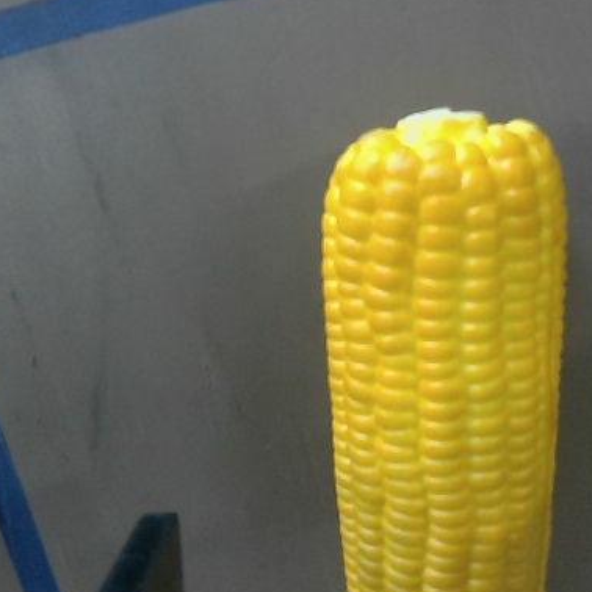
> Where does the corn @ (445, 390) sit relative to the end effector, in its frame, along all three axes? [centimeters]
right: 0.7 centimetres; up: 3.7 centimetres; back: 2.2 centimetres
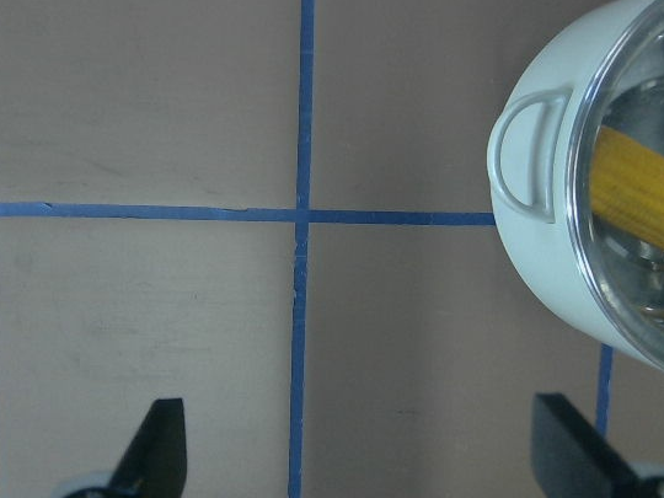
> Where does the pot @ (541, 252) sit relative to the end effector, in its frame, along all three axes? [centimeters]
right: 12.4 centimetres; up: 1.1 centimetres; forward: 17.6 centimetres
